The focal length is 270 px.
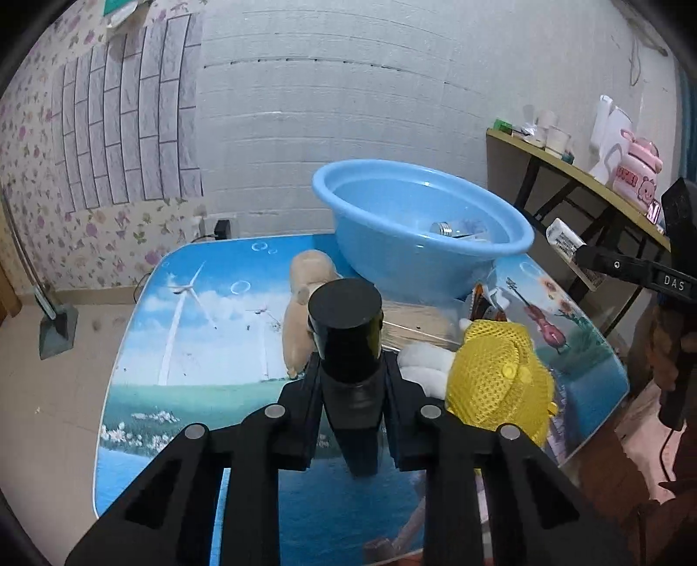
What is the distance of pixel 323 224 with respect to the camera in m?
0.855

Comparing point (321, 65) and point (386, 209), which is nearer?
point (386, 209)

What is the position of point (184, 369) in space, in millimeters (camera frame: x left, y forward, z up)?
(134, 179, -63)

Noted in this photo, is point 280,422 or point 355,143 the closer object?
point 280,422

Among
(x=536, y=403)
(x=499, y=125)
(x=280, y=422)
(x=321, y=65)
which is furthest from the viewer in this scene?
(x=499, y=125)

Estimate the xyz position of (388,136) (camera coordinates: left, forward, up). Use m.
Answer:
(-0.113, 0.687, 0.456)

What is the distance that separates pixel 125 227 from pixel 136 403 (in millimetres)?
884

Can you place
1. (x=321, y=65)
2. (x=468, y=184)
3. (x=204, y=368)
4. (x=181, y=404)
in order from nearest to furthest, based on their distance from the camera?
(x=181, y=404) < (x=204, y=368) < (x=468, y=184) < (x=321, y=65)

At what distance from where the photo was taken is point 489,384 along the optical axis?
0.138 metres

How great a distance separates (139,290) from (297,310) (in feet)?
3.472

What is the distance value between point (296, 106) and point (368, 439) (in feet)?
2.487

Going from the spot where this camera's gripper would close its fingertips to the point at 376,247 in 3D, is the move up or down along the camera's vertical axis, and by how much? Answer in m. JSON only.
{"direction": "up", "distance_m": 0.073}

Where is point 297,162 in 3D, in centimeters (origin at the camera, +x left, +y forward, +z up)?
(15.1, 70.0, 37.2)

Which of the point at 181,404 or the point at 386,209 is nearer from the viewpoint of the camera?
the point at 181,404

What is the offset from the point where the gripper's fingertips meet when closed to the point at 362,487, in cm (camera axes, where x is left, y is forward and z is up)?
(-0.8, 0.2, -8.6)

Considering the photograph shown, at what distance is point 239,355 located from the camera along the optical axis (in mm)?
199

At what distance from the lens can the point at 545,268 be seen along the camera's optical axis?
1234 millimetres

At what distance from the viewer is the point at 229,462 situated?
0.064 m

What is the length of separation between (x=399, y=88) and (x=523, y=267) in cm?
59.0

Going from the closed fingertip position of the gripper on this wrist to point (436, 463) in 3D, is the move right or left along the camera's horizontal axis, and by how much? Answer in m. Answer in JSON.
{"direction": "right", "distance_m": 0.023}

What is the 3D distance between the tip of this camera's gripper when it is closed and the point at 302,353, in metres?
0.060

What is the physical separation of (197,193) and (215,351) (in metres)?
0.701

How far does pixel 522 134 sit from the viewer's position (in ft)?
1.841

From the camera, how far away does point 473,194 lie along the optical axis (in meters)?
0.344

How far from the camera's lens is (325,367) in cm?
9.2

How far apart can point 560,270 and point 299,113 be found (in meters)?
1.629

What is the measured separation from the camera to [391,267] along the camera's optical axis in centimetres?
23.7
